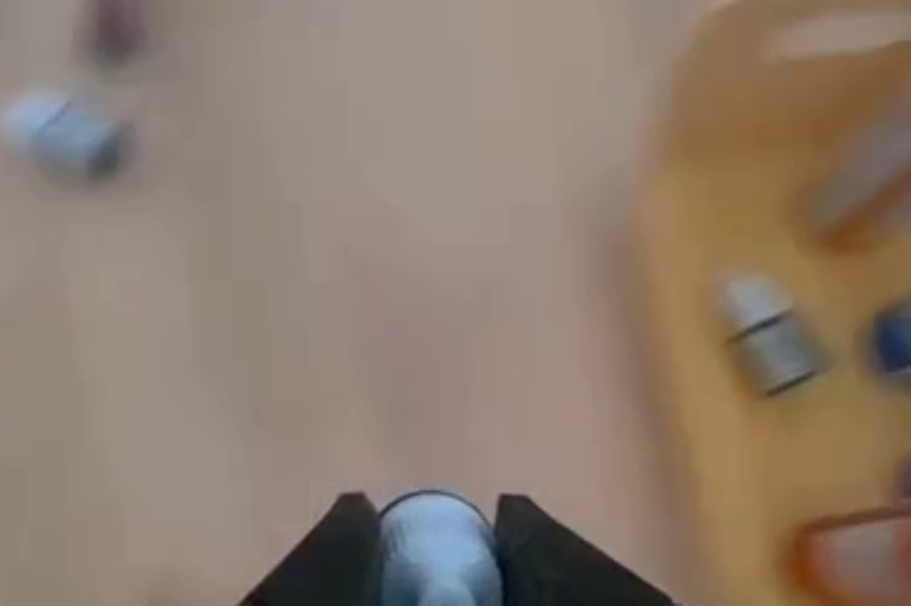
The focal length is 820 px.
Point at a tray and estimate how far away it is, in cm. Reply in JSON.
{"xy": [788, 71], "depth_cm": 26.6}
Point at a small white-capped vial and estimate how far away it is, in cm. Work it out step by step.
Position in the image: (51, 124)
Edges: (10, 103), (122, 165)
Apparent size = sqrt((122 - 10)**2 + (165 - 103)**2) = 128 px
True size ~ 4.6 cm
Distance = focal length * true size / apparent size = 820 * 4.6 / 128 = 29.5 cm
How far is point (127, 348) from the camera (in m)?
0.291
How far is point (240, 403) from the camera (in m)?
0.286
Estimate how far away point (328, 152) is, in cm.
31.1
